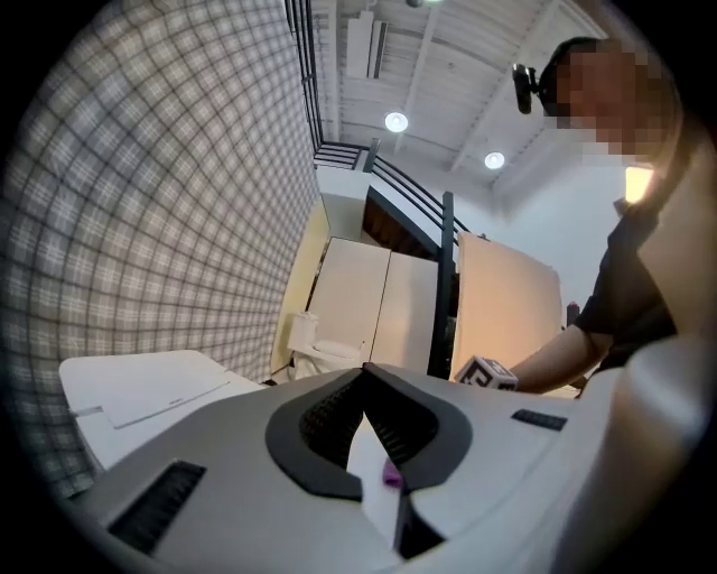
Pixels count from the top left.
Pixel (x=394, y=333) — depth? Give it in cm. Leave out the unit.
203.0
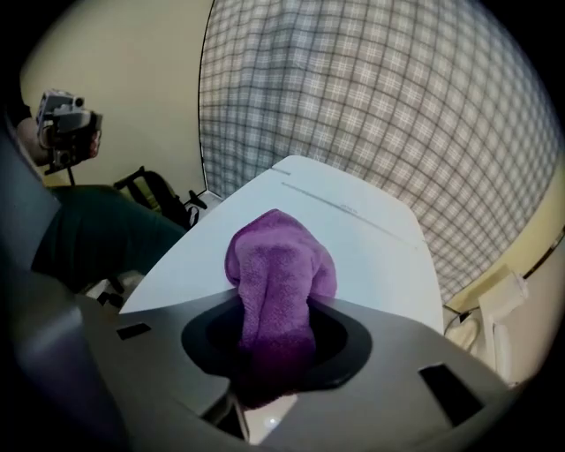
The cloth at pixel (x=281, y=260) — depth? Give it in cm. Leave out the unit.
9.5
